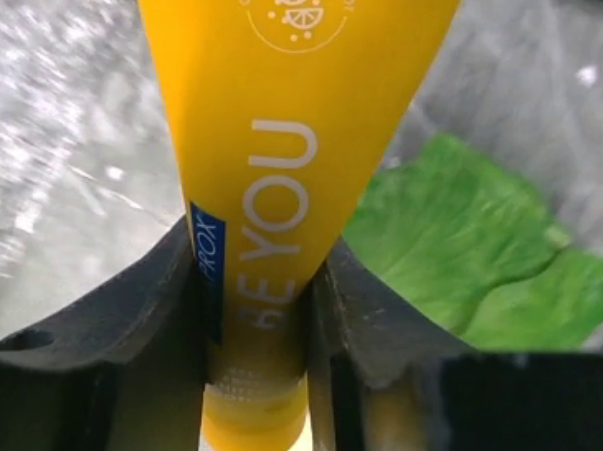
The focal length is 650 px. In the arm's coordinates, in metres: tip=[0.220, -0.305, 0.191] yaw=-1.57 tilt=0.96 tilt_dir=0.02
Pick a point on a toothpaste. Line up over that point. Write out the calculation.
Toothpaste: pixel (291, 76)
Going straight down, the gripper lands at: (262, 223)
Error right in the picture ≈ 0.009 m
Error up in the picture ≈ 0.021 m
Picture right, in the arm's axes = (cos(yaw), sin(yaw)) = (cos(-1.57), sin(-1.57)) = (0.001, -1.000)
Picture up, in the arm's axes = (-sin(yaw), cos(yaw)) = (1.000, 0.001)
Move = error right × picture right + error up × picture up = 0.009 × (0.001, -1.000) + 0.021 × (1.000, 0.001) = (0.021, -0.009) m
Goal = tip + move = (0.220, -0.305) + (0.021, -0.009) = (0.241, -0.314) m
Length of the move = √(0.021² + (-0.009)²) = 0.023 m
Lined up before the move (within 0.02 m)? 0.023 ≥ 0.02, so no
